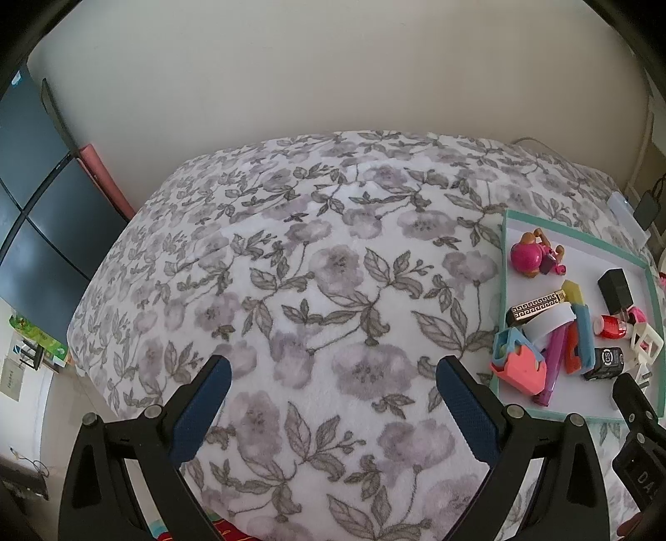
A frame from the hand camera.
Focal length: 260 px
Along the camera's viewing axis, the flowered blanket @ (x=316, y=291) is 29.0 centimetres out.
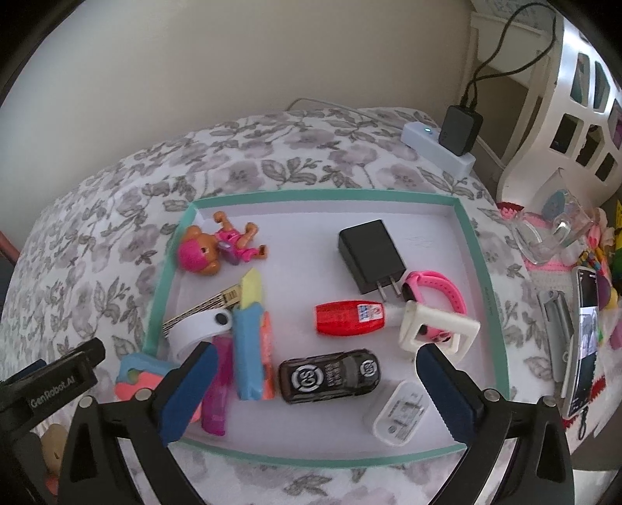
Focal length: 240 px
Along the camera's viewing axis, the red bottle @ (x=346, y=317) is 17.0 centimetres out.
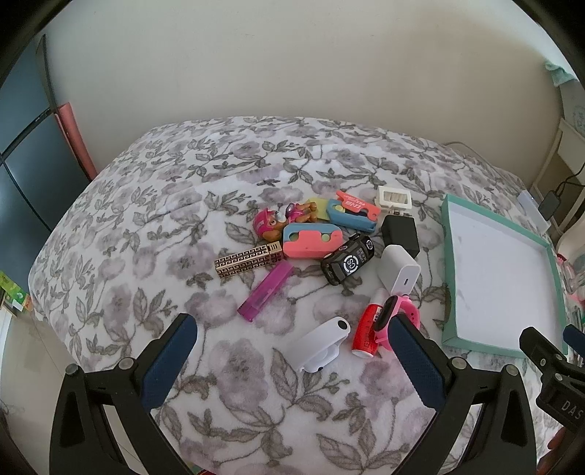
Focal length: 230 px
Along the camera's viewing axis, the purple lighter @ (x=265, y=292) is 23.8 centimetres out.
